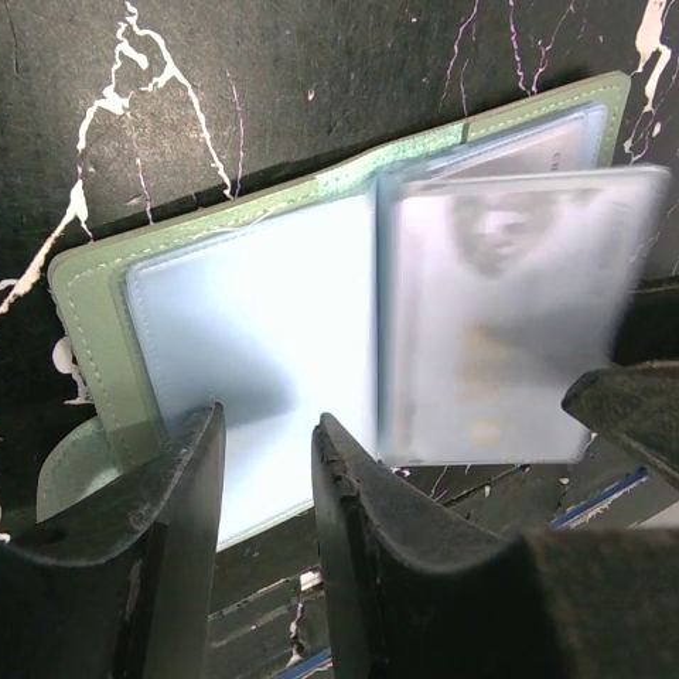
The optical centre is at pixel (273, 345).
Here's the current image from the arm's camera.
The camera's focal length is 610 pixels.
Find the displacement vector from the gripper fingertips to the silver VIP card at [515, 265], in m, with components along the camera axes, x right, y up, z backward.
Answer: (0.059, 0.037, 0.006)
